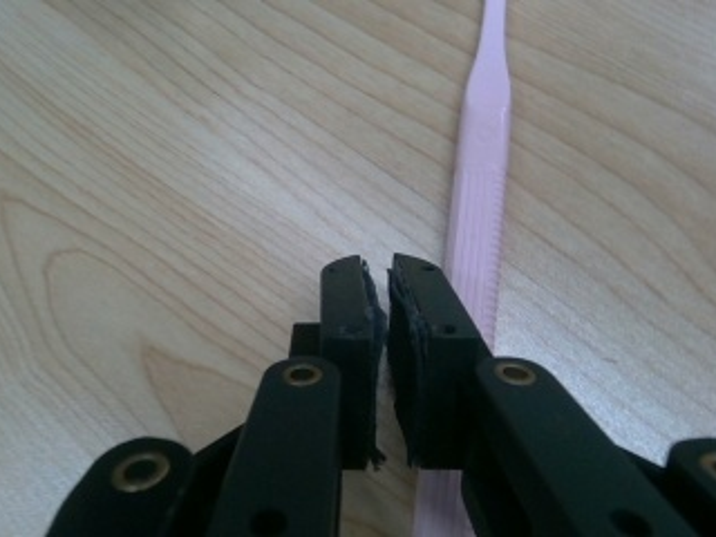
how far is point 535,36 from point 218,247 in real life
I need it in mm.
109
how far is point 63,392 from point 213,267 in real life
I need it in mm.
48
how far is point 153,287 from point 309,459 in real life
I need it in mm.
88
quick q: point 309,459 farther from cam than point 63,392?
No.
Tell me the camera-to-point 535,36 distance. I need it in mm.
142
